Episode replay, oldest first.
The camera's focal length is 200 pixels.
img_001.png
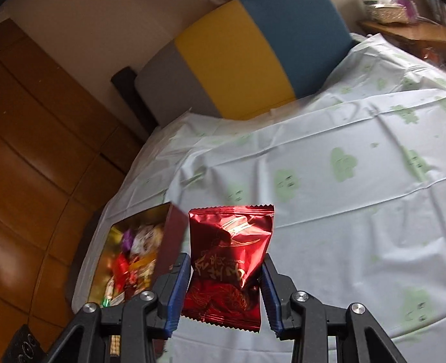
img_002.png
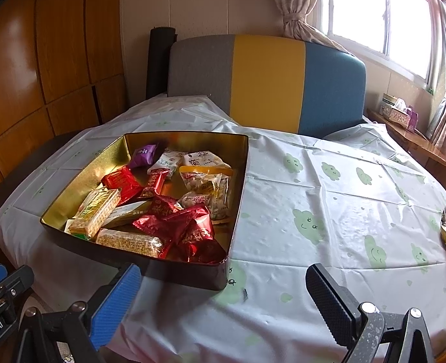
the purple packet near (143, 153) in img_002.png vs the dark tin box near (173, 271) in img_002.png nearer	The dark tin box.
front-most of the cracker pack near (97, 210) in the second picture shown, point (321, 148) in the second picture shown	The cracker pack near (97, 210) in the second picture shown.
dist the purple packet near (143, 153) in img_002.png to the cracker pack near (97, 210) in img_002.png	6.3 in.
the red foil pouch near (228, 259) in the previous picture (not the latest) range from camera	4.1 in.
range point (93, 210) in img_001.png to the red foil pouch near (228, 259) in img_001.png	50.6 in.
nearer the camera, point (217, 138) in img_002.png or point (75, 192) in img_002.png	Point (75, 192) in img_002.png.
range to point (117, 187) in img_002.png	11.9 in.
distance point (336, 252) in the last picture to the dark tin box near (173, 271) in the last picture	8.2 in.
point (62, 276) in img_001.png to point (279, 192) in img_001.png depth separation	16.9 in.
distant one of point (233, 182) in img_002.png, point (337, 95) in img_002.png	Point (337, 95) in img_002.png.
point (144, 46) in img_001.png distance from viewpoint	38.6 in.
